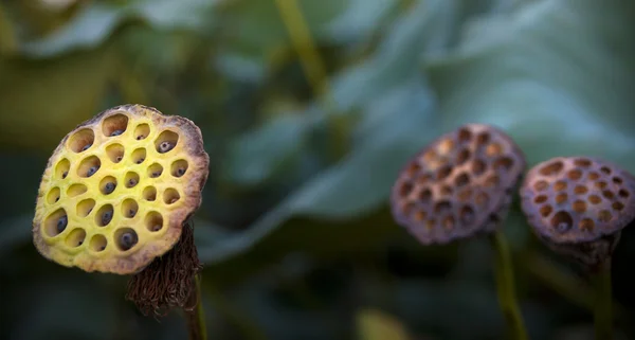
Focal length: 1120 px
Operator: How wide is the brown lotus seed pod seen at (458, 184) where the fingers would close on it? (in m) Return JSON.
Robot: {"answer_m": 0.093}
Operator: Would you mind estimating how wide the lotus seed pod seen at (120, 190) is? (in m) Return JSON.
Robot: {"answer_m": 0.107}
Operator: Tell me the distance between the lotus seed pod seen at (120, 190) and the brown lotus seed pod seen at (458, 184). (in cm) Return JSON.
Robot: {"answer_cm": 24.8}
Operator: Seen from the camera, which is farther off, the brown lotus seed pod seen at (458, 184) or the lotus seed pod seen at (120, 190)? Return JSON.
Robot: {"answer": "brown lotus seed pod"}
